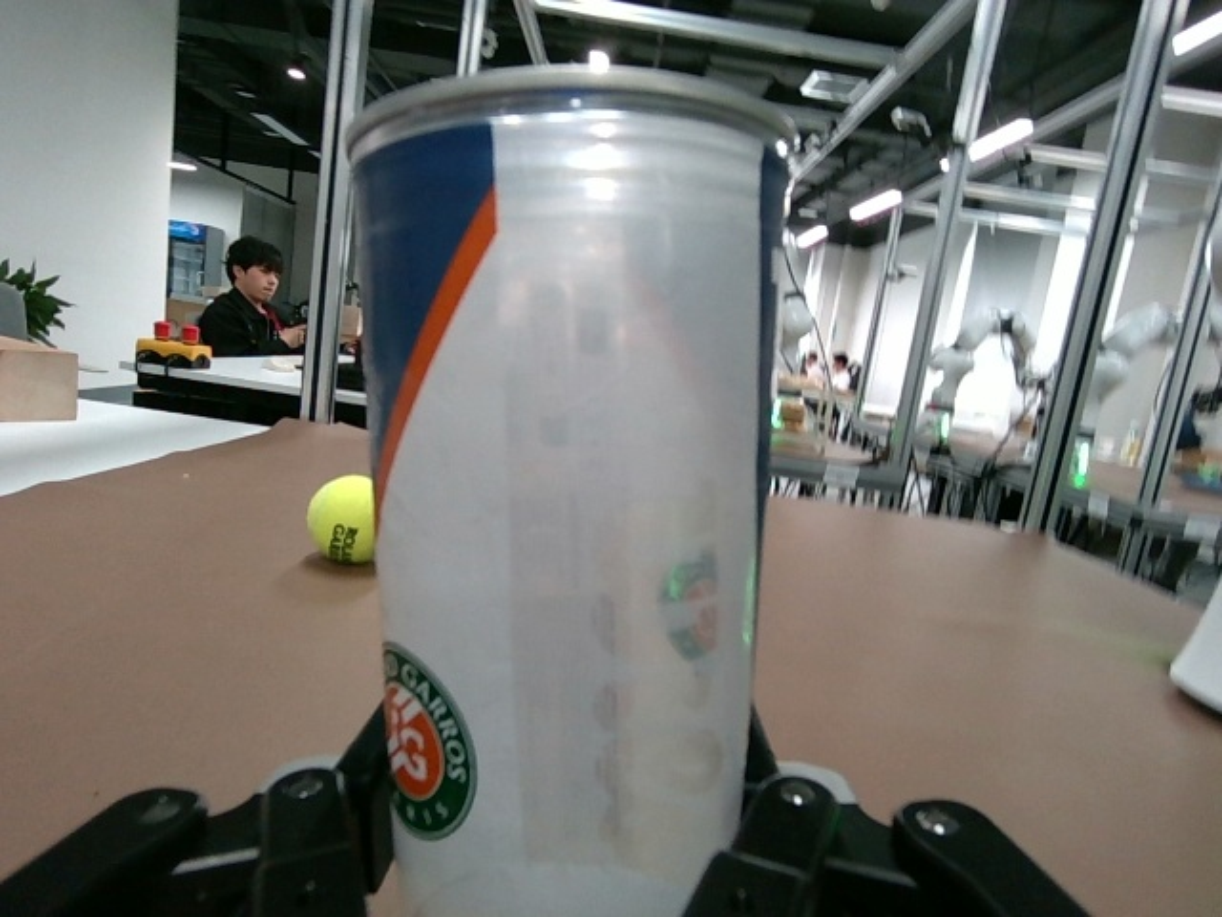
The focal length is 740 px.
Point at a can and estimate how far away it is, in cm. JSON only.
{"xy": [569, 224], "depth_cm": 9.3}
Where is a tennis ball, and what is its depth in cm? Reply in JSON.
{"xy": [340, 507], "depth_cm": 55.9}
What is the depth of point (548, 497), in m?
0.100
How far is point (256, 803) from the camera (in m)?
0.116
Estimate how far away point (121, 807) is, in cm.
10.6
